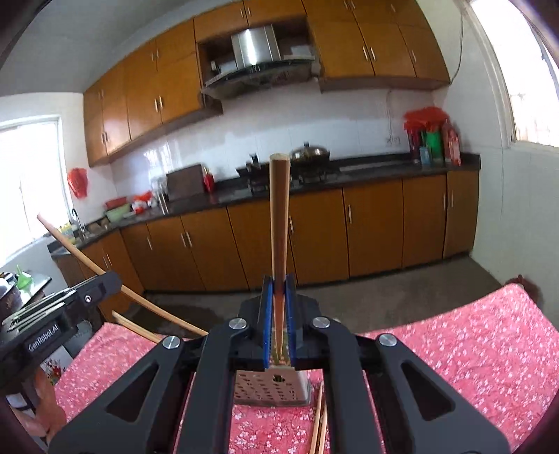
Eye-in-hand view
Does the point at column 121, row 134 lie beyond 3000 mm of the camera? No
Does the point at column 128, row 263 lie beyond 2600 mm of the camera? No
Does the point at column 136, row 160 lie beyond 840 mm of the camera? Yes
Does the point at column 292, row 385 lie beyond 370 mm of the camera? No
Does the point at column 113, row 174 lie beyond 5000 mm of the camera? No
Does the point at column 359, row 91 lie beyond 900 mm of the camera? Yes
